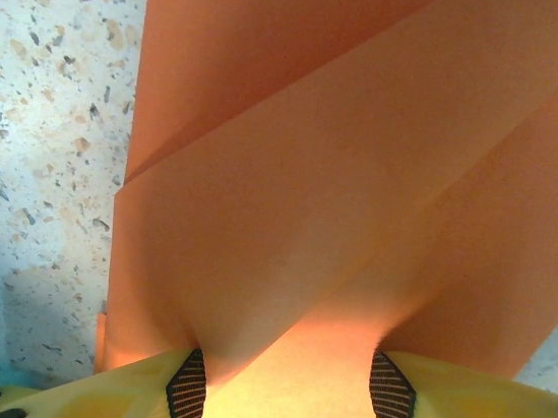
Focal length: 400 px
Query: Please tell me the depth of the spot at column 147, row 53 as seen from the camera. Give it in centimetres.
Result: 7.7 centimetres
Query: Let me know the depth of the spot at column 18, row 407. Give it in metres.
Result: 0.063 metres
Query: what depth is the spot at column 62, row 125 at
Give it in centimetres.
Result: 9.0 centimetres
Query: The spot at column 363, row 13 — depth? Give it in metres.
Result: 0.064 metres
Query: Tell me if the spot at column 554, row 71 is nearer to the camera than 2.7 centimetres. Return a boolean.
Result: false
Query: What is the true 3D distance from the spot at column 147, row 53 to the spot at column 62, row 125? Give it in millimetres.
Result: 29 millimetres
